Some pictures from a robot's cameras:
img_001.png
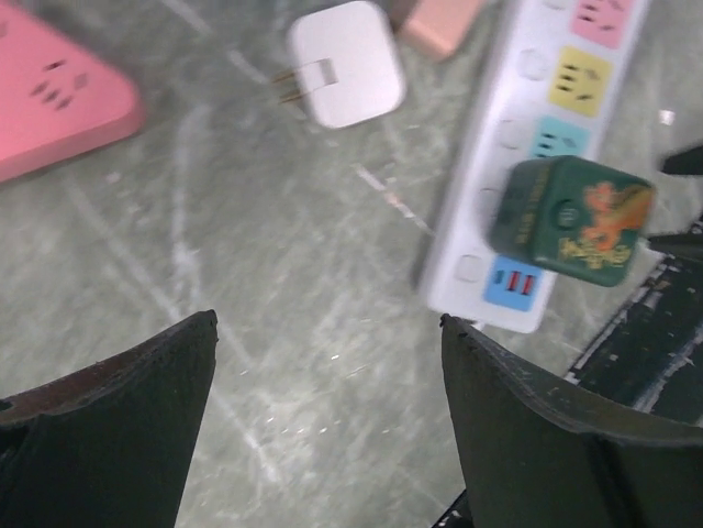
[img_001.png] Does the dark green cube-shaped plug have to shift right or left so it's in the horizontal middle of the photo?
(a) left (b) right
(a) left
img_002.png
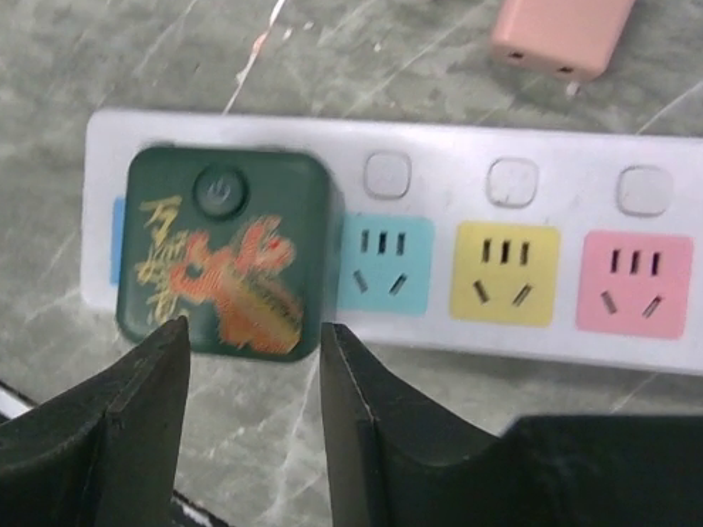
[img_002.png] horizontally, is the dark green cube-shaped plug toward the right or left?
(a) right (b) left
(b) left
